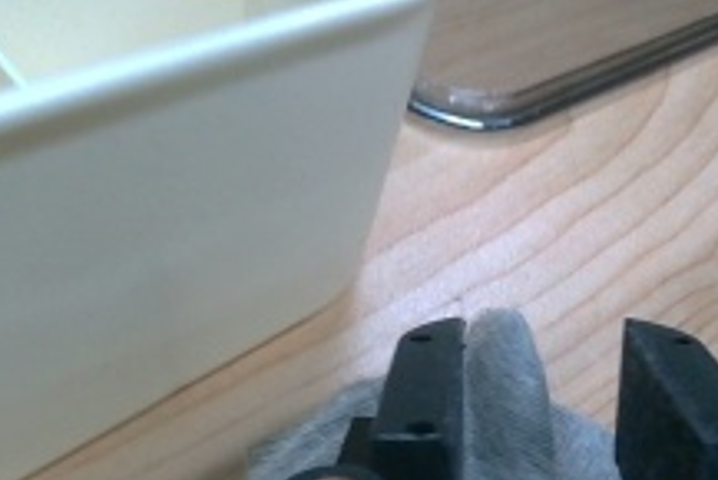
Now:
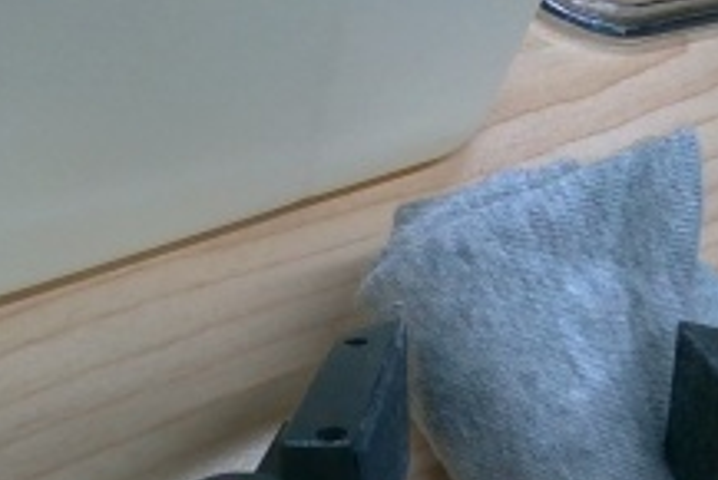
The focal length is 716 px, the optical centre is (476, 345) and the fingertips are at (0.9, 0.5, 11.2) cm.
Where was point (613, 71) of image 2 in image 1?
[498, 167]
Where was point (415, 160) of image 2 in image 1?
[296, 318]
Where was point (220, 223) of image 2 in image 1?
[85, 438]
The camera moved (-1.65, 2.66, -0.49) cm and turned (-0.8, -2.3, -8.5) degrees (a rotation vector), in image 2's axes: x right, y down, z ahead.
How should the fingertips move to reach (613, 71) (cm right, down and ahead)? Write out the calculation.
Match in image 1: (498, 167)
Lens distortion: small
With the camera's turn undone = (498, 167) rotated by (0.8, 2.3, 8.5) degrees = (554, 163)
Shift in y = 163 - 71 = 92 px
Pixels from centre = 163 - 345 = -182 px
Depth = (focal length * move down - pixels from centre * move ahead) / shift = (716 * 2.66 - (-182) * (-0.49)) / 92 = (1904.56 - 89.18) / 92 = 1815.38 / 92 = 19.7 cm
Right of the camera = (x - centre x) * depth / focal length = (613 - 476) * 19.7 / 716 = 3.8 cm
Down from the camera = (y - centre y) * depth / focal length = (71 - 345) * 19.7 / 716 = -7.5 cm
From the fingertips = (right, down, depth) - fingertips = (3.8, -7.5, 19.7) - (0.9, 0.5, 11.2) = (2.9, -8.0, 8.5) cm
Would the fingertips close on that exact spot? no
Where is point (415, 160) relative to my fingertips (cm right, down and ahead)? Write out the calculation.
Match in image 1: (296, 318)
Lens distortion: small
With the camera's turn undone = (296, 318) rotated by (0.8, 2.3, 8.5) degrees = (333, 284)
Shift in y = 284 - 160 = 124 px
Pixels from centre = 284 - 345 = -61 px
Depth = (focal length * move down - pixels from centre * move ahead) / shift = (716 * 2.66 - (-61) * (-0.49)) / 124 = (1904.56 - 29.89) / 124 = 1874.67 / 124 = 15.1 cm
Right of the camera = (x - centre x) * depth / focal length = (415 - 476) * 15.1 / 716 = -1.3 cm
Down from the camera = (y - centre y) * depth / focal length = (160 - 345) * 15.1 / 716 = -3.9 cm
From the fingertips = (right, down, depth) - fingertips = (-1.3, -3.9, 15.1) - (0.9, 0.5, 11.2) = (-2.2, -4.4, 3.9) cm
Would the fingertips close on that exact spot? no
